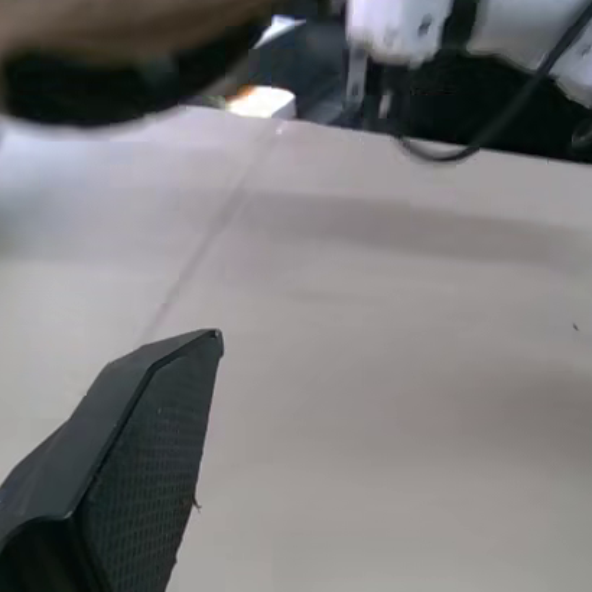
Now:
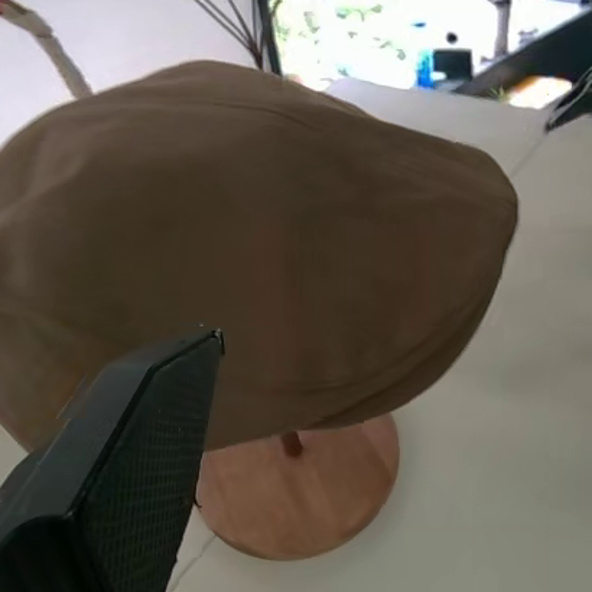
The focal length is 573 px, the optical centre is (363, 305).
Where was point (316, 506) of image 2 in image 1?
out of view
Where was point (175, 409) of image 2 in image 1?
on the gripper
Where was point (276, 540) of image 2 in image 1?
out of view
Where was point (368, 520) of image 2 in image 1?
out of view
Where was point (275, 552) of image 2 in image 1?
out of view
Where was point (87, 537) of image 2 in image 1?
on the gripper
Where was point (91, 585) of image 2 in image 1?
on the gripper
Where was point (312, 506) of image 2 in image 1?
out of view
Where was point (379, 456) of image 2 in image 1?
out of view
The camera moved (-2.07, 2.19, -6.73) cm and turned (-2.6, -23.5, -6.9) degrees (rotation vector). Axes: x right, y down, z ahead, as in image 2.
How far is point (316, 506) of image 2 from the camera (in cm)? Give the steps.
Match in image 1: out of view, so can't triangulate
Depth ≈ 33.7 cm
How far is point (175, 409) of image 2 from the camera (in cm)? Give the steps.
Match in image 1: it moves with the camera, so can't triangulate
Depth ≈ 8.1 cm
